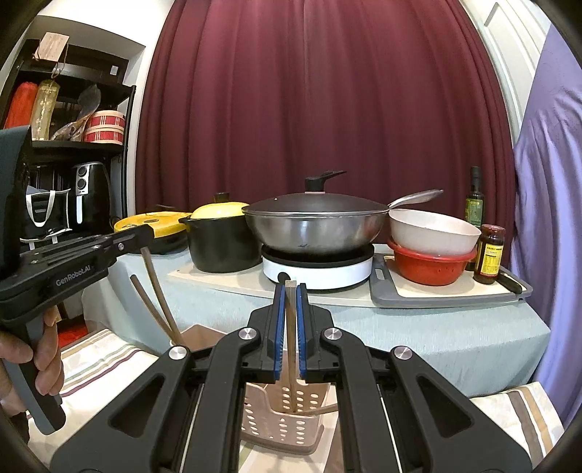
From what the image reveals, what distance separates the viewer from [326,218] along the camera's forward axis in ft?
1.191

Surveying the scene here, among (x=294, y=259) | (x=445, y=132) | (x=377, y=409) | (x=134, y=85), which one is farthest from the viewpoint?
(x=134, y=85)

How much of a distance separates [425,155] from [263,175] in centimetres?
65.7

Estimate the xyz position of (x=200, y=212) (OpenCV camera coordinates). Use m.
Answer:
(-0.235, -0.057, 0.550)

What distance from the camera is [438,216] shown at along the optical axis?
0.510 meters

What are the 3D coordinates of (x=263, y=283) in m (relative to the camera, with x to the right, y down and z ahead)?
(-0.063, 0.112, 0.500)

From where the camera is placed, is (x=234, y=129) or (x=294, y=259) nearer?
(x=294, y=259)

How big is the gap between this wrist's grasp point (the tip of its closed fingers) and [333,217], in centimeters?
25.2

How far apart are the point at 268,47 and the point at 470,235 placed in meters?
1.044

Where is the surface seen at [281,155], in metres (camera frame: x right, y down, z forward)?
(-0.039, -0.322, 0.878)

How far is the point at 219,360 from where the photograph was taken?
62 mm

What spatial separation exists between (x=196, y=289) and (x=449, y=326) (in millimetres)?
541

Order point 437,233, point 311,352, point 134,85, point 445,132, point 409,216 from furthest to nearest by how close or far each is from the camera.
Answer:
point 134,85 > point 445,132 > point 409,216 > point 437,233 > point 311,352

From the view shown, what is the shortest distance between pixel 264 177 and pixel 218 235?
455mm

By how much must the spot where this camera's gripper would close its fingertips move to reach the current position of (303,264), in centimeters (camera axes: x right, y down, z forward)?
(2.1, 1.8, 27.9)

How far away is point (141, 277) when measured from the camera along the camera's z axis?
0.507 m

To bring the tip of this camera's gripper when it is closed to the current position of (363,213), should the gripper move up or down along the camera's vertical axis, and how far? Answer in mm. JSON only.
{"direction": "up", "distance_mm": 74}

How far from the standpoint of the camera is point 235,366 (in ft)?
0.197

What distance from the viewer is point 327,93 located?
0.725 m

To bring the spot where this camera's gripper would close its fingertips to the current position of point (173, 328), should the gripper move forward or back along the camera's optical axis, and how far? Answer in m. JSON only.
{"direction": "forward", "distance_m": 0.070}

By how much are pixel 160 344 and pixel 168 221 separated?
16.19 inches

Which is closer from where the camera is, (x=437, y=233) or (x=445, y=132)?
(x=437, y=233)

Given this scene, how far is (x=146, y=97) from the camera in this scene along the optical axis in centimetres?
90.1

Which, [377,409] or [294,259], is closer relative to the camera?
[377,409]

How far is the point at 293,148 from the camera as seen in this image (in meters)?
0.876

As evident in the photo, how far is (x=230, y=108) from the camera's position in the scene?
898 mm

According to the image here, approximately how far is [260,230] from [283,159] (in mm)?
524
